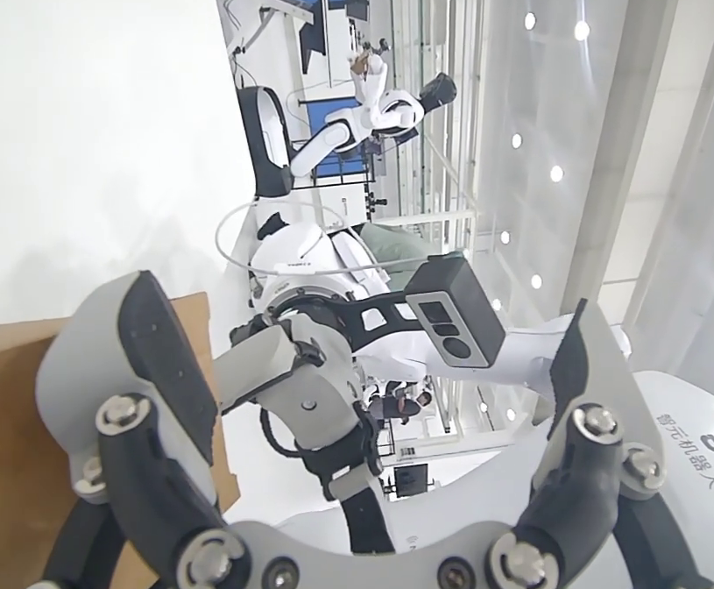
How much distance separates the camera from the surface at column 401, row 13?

5.867 m.

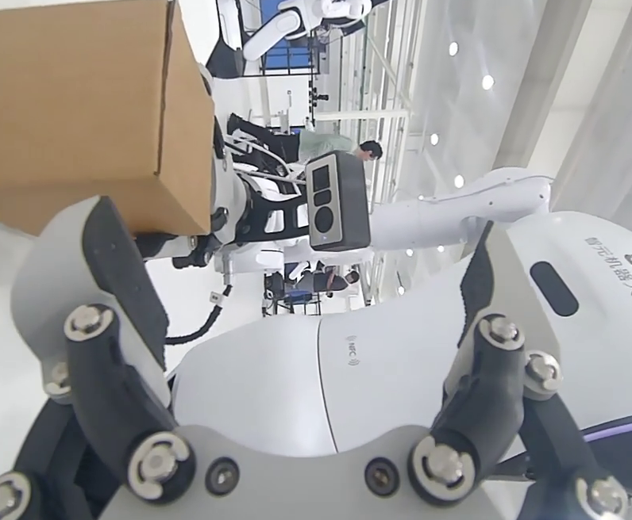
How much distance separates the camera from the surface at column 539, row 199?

0.560 m.

